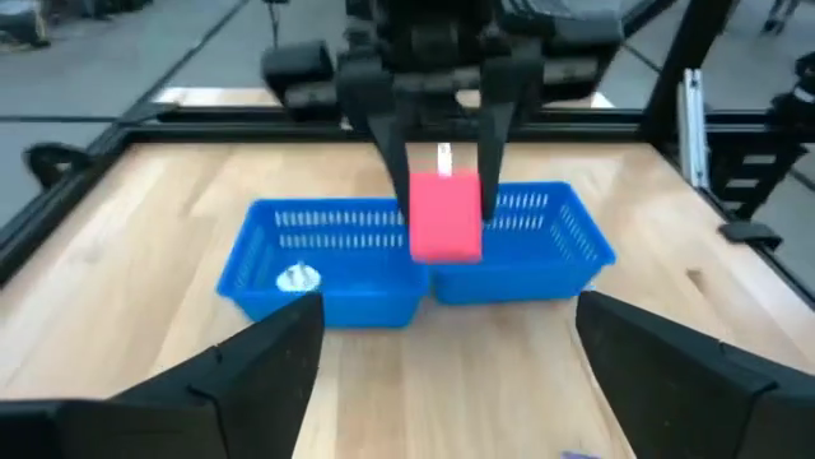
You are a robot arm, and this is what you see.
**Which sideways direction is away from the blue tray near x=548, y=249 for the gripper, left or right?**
left

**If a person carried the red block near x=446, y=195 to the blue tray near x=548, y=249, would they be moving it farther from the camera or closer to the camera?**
farther

